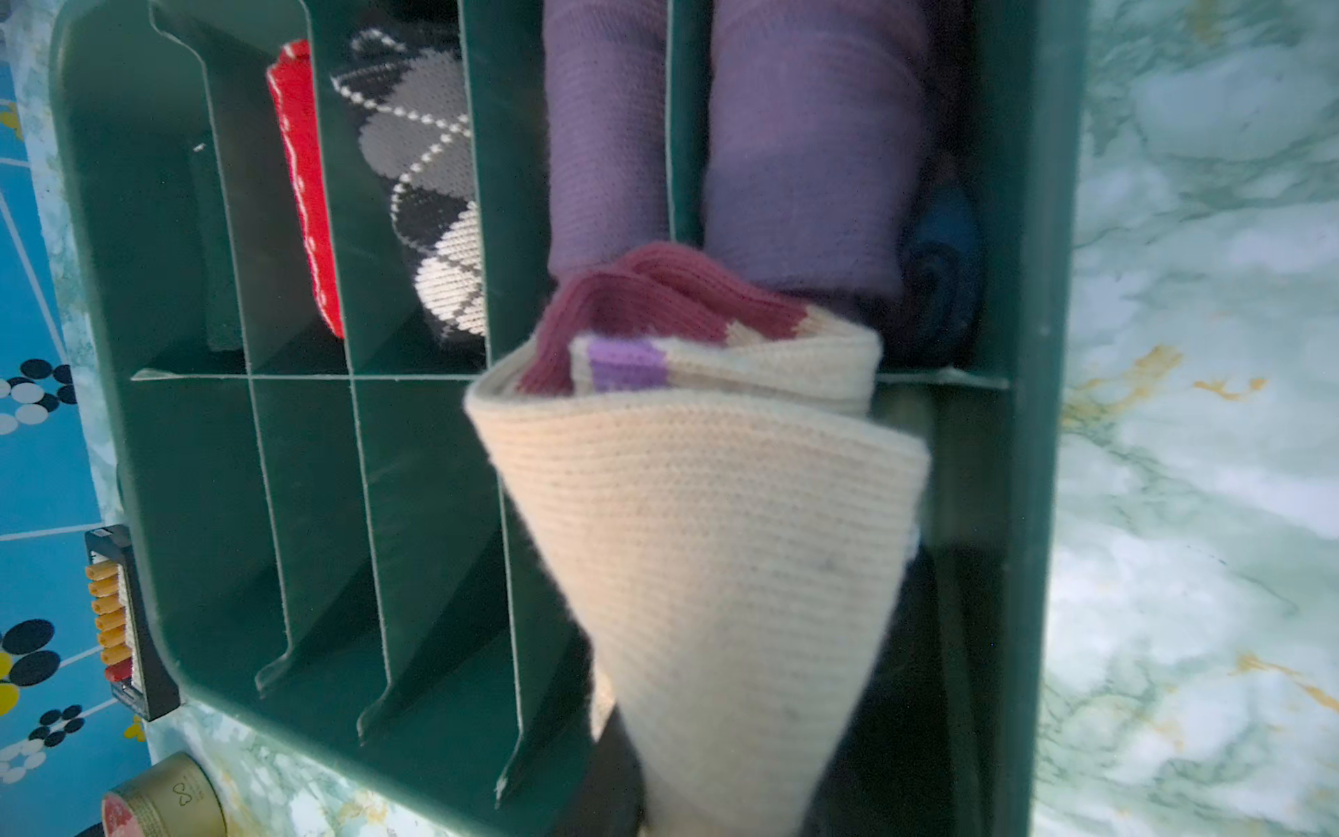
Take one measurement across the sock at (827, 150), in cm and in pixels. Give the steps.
Real size ≈ 4.2 cm
Edge pixels: (709, 144), (924, 156)
Size in the image = √((924 - 709)² + (156 - 144)²) = 215 px
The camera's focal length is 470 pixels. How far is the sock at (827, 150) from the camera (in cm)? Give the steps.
Distance from the camera = focal length × real size / size in the image = 470 × 4.2 / 215 = 9.2 cm
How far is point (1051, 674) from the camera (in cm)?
14.6
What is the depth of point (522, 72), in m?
0.126
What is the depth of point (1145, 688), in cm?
13.7
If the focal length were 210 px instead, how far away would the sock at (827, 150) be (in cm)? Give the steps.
Distance from the camera = focal length × real size / size in the image = 210 × 4.2 / 215 = 4.1 cm
